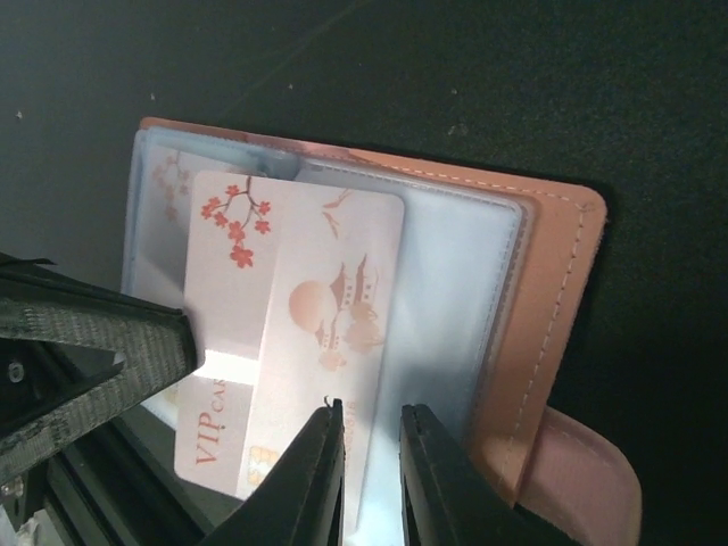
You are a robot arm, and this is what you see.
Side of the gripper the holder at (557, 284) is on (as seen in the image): right
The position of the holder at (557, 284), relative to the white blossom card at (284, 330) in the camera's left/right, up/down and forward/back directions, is 5 cm right, 1 cm up and 3 cm back.
